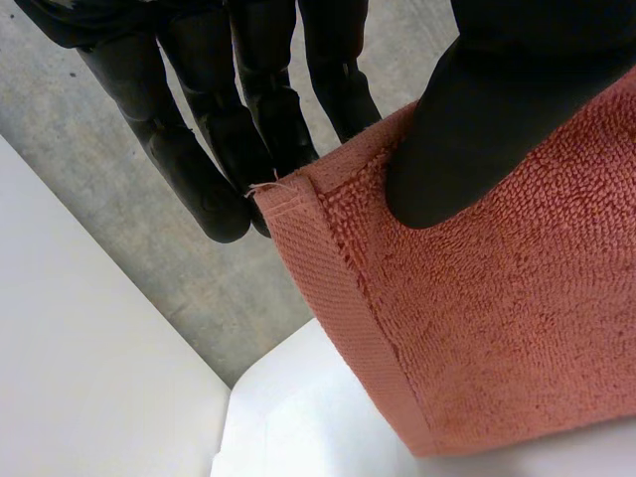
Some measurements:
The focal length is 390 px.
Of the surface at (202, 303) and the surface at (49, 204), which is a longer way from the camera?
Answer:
surface at (202, 303)
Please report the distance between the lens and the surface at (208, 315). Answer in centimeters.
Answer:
59.2
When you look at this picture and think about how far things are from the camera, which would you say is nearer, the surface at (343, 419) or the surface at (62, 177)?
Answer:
surface at (343, 419)
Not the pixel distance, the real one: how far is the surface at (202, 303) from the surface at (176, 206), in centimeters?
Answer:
15.0
